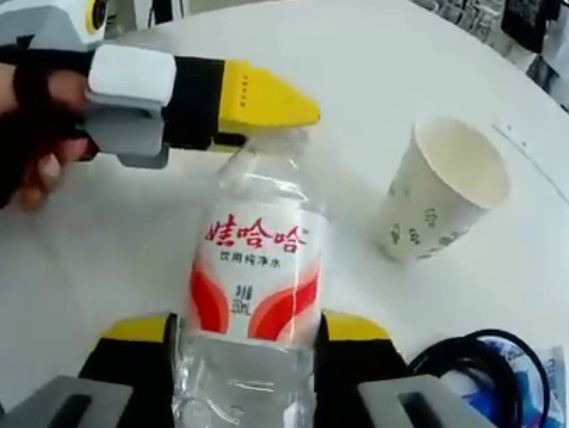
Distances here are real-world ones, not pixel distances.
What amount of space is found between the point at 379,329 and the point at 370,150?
0.180m

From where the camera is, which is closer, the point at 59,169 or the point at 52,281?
the point at 59,169

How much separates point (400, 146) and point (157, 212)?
0.214 metres

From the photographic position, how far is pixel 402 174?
15.4 centimetres

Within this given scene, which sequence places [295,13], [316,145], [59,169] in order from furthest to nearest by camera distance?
[295,13] > [316,145] > [59,169]

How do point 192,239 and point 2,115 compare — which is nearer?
point 2,115

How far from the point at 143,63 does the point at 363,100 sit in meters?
0.258

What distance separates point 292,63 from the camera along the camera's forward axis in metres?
0.313

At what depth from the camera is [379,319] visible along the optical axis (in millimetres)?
164

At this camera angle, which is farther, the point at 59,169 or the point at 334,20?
the point at 334,20

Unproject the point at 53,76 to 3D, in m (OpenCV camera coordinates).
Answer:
(-0.087, -0.051, 0.078)

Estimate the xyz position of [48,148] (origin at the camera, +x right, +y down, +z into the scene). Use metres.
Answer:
(-0.101, -0.027, 0.096)

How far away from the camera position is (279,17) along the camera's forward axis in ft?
1.334

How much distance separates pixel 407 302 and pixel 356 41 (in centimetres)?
38.8

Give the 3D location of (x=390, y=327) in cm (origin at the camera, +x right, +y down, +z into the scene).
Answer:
(6.5, 6.9, 16.2)

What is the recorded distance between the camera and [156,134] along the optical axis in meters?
0.102

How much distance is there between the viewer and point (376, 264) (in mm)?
185

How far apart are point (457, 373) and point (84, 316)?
22.3 cm

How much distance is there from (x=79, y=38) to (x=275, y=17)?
0.392 m

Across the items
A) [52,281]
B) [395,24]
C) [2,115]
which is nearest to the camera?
[2,115]

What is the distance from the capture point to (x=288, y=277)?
0.096 meters

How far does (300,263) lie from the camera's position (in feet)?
0.322

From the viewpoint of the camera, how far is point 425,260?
0.192 metres
